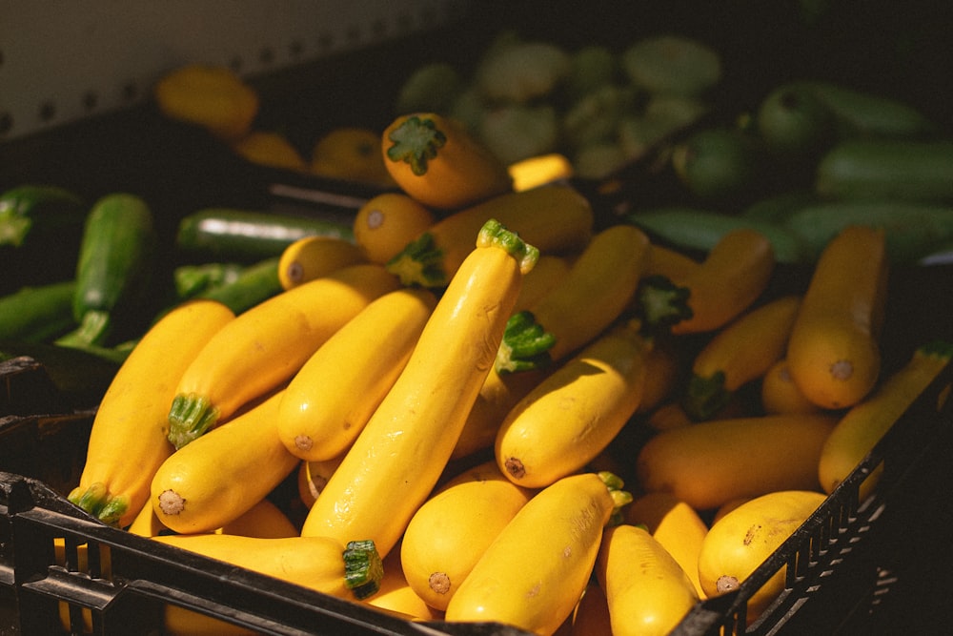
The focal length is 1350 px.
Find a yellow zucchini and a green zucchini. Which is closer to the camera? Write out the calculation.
Yellow zucchini: at (427, 400), depth ~ 66.3 cm
Green zucchini: at (250, 233), depth ~ 101.8 cm
Comparison: 66.3 < 101.8
Closer: yellow zucchini
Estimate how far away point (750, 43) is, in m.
1.307
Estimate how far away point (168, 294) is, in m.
0.978
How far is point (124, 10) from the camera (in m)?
1.104
